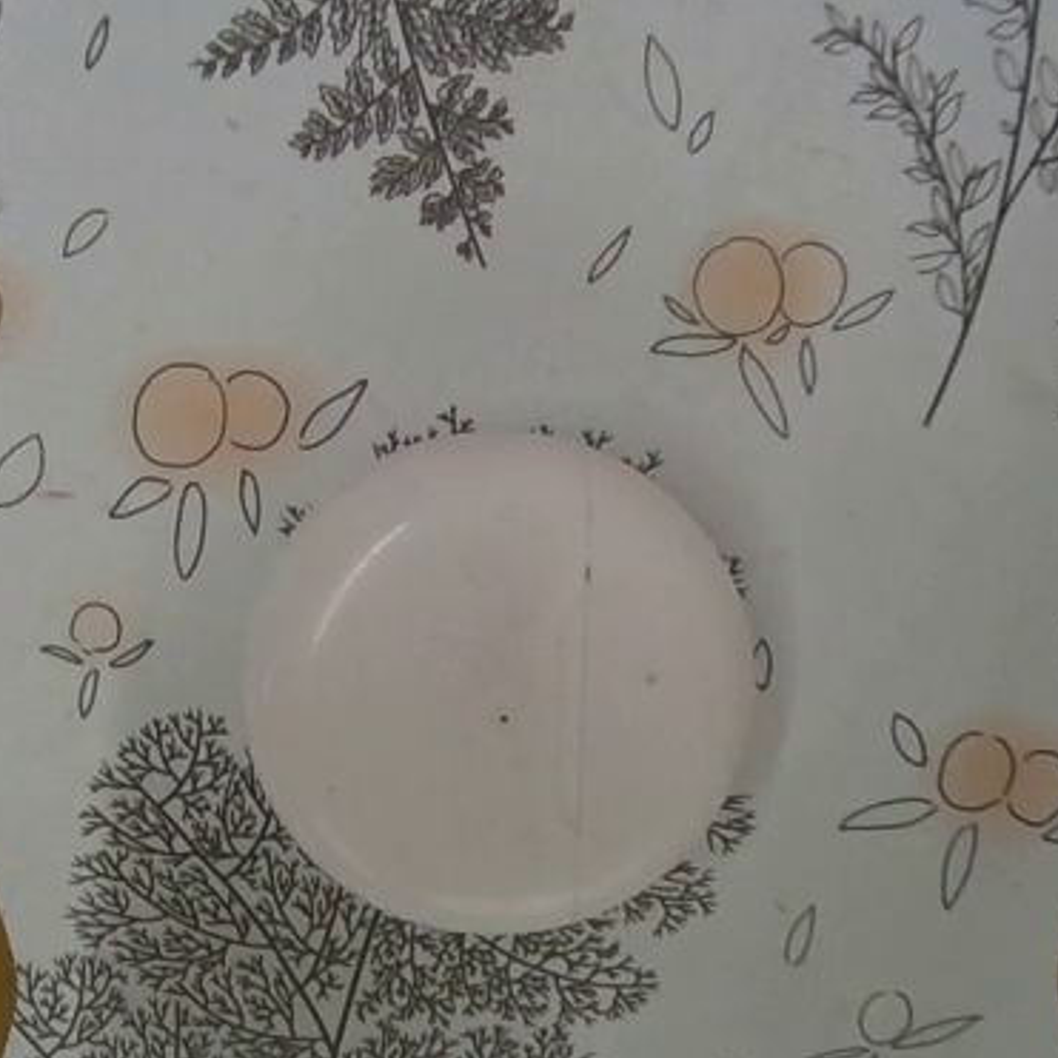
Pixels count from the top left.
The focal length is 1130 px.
Can you estimate how wide the white disc seen at (500, 643) actually is? I need it in inches. Tell me briefly.
Around 1.9 in across.

